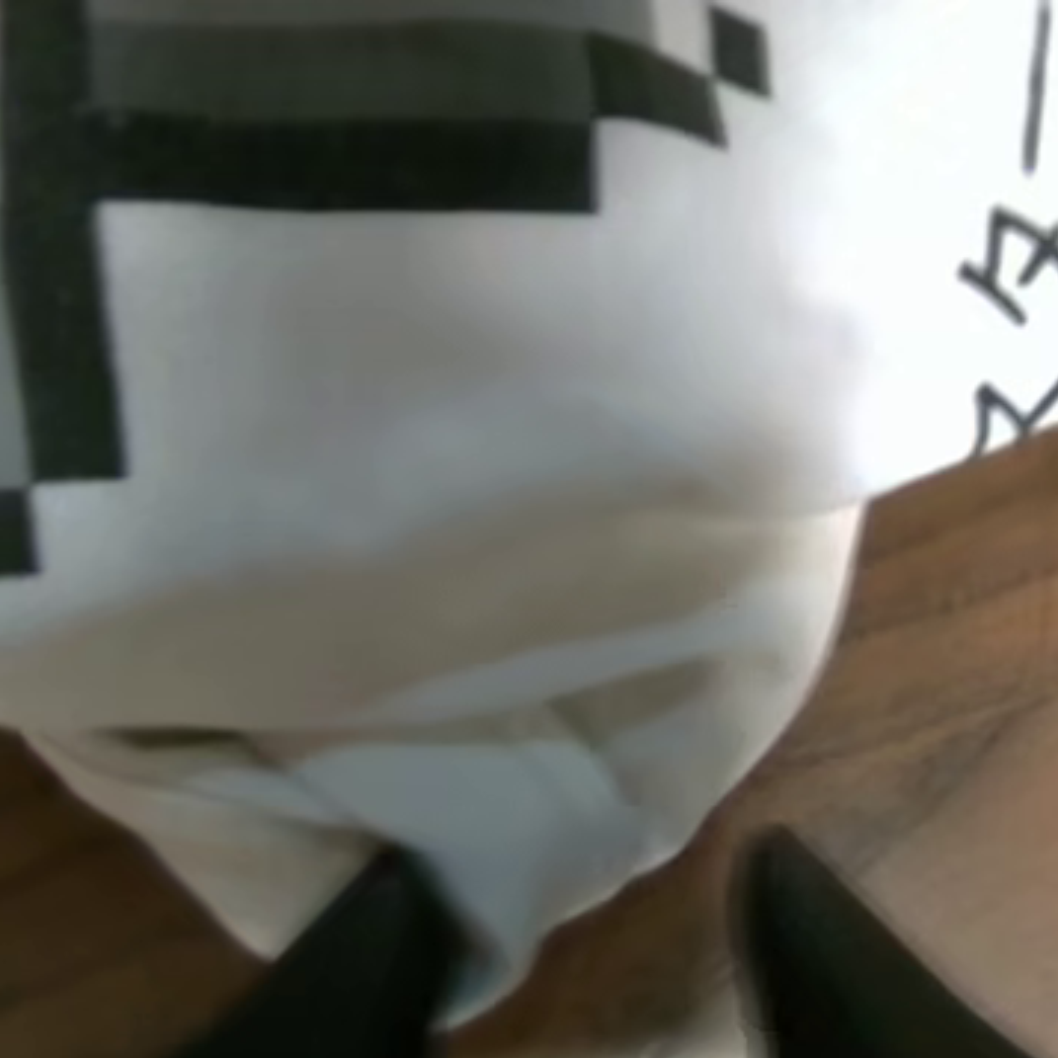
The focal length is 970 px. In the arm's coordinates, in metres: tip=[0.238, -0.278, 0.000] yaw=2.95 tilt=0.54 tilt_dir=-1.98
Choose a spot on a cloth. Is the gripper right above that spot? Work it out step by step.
Cloth: at (303, 371)
Spot straight below the gripper: (587, 875)
Offset right in the image ≈ -0.024 m
Offset up in the image ≈ 0.042 m
Image right, in the arm's axes = (cos(yaw), sin(yaw)) = (cos(2.95), sin(2.95)) = (-0.982, 0.190)
Image up, in the arm's axes = (-sin(yaw), cos(yaw)) = (-0.190, -0.982)
Move = offset right * image right + offset up * image up = -0.024 * (-0.982, 0.190) + 0.042 * (-0.190, -0.982) = (0.016, -0.046) m
Target = tip + move = (0.238, -0.278) + (0.016, -0.046) = (0.254, -0.324) m
Distance to move = sqrt(0.016^2 + (-0.046)^2) = 0.049 m
Lined up (within 0.02 m)? 0.049 >= 0.02, so no
